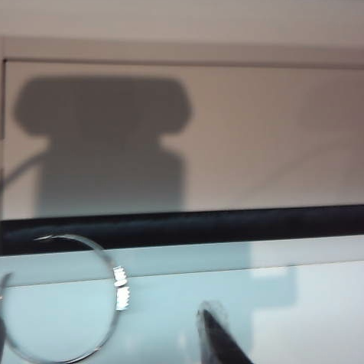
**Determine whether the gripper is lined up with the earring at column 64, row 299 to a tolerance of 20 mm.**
No

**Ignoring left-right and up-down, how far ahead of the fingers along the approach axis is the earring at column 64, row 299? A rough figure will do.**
In the pointing direction, the distance still to close between the jaws and the earring at column 64, row 299 is 5 cm.

